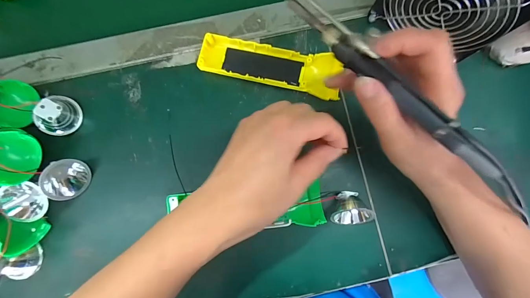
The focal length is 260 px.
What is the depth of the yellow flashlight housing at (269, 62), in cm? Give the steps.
Edge pixels: (197, 57), (339, 91)
Real size ~ 16.5 cm
Size in the image = sqrt((339 - 197)**2 + (91 - 57)**2) = 146 px
Distance = focal length * real size / size in the image = 260 * 16.5 / 146 = 29.4 cm
